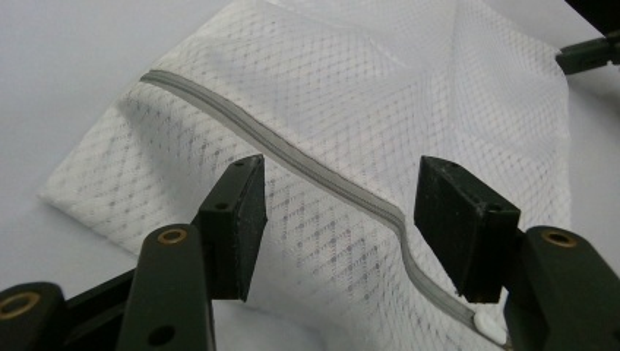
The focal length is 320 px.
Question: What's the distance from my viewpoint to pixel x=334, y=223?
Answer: Looks like 150 millimeters.

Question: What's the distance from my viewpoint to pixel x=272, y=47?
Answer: Looks like 213 millimeters.

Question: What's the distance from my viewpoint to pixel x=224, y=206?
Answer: Looks like 77 millimeters.

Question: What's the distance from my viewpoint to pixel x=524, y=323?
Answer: Looks like 67 millimeters.

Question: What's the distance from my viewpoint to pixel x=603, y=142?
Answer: Looks like 306 millimeters.

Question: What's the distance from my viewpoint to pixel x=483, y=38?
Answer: Looks like 321 millimeters.

